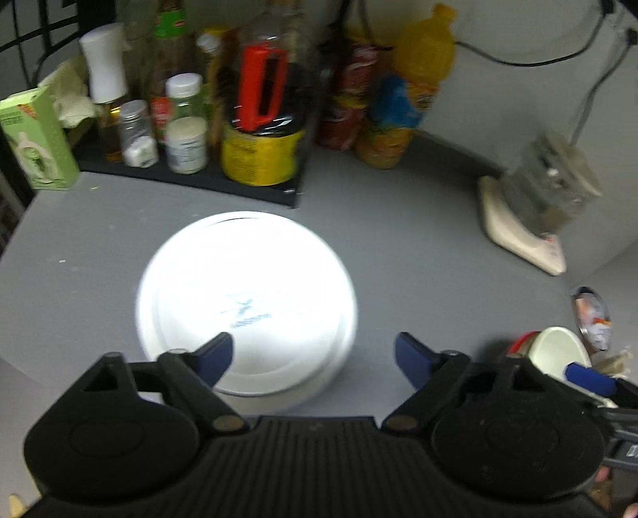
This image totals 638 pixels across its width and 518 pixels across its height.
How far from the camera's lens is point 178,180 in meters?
0.350

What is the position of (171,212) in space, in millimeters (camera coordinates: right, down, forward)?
(-178, -65, 335)

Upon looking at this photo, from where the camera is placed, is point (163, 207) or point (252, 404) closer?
point (252, 404)

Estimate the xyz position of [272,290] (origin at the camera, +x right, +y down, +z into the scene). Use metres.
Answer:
(-0.044, 0.026, 0.306)

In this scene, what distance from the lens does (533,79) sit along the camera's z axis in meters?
0.324

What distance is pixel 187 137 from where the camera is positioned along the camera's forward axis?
311 millimetres

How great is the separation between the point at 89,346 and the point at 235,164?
10.41 inches

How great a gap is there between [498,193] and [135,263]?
560 mm

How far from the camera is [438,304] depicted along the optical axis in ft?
1.163

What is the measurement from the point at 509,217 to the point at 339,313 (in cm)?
35.6

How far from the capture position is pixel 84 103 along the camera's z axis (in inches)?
11.71

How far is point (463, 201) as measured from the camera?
0.476 metres

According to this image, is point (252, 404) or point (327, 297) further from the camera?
point (327, 297)

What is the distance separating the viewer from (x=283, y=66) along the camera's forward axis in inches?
9.45

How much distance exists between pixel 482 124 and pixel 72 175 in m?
0.686

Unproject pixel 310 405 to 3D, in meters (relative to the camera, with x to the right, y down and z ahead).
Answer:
(-0.005, 0.136, 0.264)

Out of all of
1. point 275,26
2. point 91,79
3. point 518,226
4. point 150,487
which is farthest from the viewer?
point 518,226

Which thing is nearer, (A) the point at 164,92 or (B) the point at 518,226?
(A) the point at 164,92

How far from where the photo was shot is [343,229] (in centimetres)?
38.0

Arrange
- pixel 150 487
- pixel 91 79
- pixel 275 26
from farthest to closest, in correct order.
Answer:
pixel 91 79, pixel 275 26, pixel 150 487

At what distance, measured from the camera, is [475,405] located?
6.0cm

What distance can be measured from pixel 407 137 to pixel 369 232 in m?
0.163

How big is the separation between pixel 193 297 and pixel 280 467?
261mm
